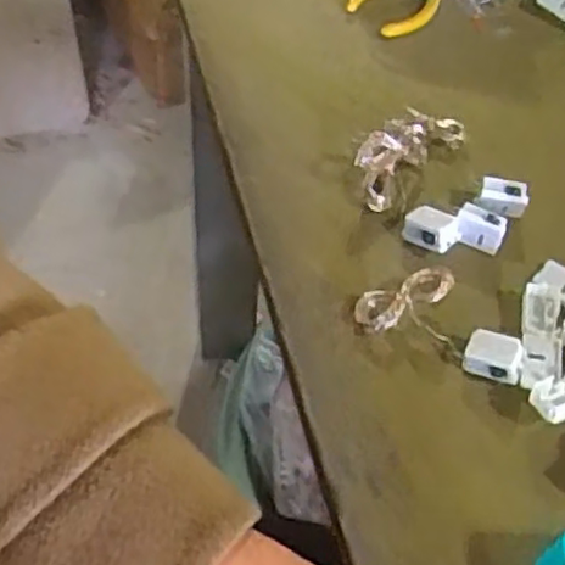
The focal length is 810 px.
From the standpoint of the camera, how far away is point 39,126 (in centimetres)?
138.2

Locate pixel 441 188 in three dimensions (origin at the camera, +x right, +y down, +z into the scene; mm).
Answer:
(90, -53, 454)

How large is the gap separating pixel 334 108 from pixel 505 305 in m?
0.157

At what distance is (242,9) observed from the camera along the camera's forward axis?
53.2 centimetres

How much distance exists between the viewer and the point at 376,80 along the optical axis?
0.495 m

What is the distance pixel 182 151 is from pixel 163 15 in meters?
0.223

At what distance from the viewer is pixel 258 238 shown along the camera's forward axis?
0.422 m

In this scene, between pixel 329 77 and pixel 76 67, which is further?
pixel 76 67

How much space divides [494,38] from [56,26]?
2.764 ft

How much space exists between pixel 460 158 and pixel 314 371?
16.1cm

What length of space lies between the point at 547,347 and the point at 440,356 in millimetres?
53

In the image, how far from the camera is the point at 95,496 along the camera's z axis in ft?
0.830

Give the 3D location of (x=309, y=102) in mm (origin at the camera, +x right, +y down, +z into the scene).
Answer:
(16, -108, 483)

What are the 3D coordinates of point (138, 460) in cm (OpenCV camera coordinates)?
(-4.5, 5.5, 26.0)

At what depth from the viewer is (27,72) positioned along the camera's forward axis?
127.6cm

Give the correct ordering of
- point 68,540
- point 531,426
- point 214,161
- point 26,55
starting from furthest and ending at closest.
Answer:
point 26,55 → point 214,161 → point 531,426 → point 68,540

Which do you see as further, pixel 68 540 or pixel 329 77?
pixel 329 77

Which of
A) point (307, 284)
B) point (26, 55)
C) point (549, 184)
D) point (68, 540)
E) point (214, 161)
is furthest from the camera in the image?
point (26, 55)

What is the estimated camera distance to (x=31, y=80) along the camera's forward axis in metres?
1.295

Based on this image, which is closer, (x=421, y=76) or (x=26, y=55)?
(x=421, y=76)

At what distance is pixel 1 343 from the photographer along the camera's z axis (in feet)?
0.878

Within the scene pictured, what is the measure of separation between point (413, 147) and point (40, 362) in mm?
250

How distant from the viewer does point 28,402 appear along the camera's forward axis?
258 mm
